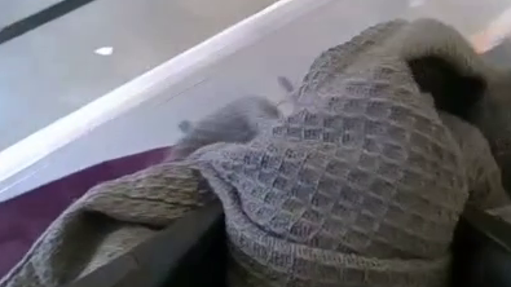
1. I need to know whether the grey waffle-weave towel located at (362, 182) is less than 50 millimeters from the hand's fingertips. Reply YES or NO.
YES
